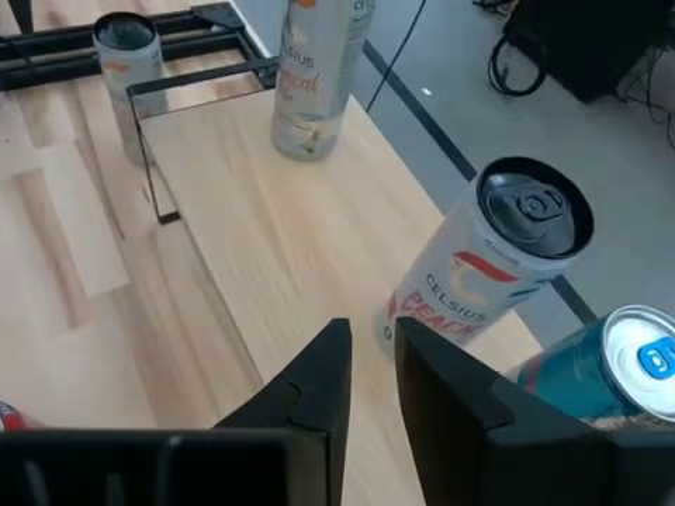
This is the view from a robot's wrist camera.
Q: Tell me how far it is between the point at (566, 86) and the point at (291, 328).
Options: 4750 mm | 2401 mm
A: 2401 mm
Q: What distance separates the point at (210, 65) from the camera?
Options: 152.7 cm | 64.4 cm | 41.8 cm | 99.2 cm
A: 64.4 cm
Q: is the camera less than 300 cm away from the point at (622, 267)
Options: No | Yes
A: Yes
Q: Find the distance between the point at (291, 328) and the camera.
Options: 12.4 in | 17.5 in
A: 12.4 in
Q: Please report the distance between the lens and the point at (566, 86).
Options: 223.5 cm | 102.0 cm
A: 223.5 cm
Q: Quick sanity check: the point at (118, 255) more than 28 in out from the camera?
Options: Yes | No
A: No
